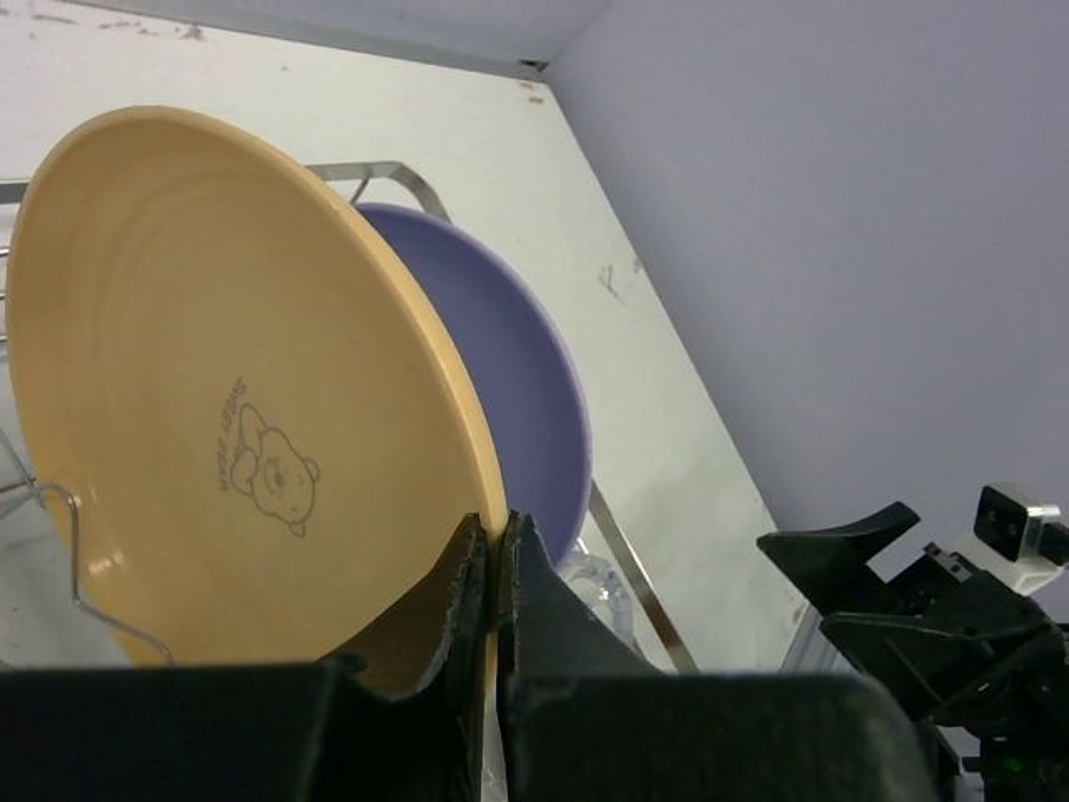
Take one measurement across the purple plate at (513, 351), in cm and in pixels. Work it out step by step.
Real span: about 13.4 cm
Opposite edges: (432, 218), (584, 518)
Span in pixels = sqrt((584 - 432)^2 + (518 - 218)^2) = 336 px
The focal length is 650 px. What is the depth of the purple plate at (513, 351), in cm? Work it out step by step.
Distance from the camera = focal length * real span / span in pixels = 650 * 13.4 / 336 = 25.9 cm
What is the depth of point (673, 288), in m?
0.831
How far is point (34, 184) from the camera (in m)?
0.172
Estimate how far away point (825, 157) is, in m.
0.700
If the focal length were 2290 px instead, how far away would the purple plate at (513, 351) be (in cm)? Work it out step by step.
Distance from the camera = focal length * real span / span in pixels = 2290 * 13.4 / 336 = 91.3 cm
